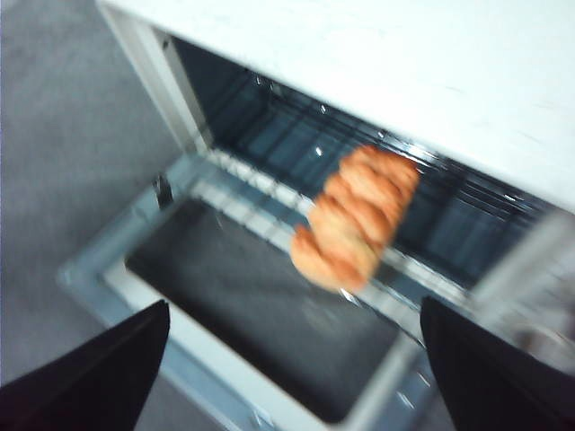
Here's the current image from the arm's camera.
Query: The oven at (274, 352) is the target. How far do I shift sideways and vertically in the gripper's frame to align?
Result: 1.7 centimetres to the left / 15.2 centimetres down
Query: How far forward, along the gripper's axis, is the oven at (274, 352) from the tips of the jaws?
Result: 16.3 centimetres
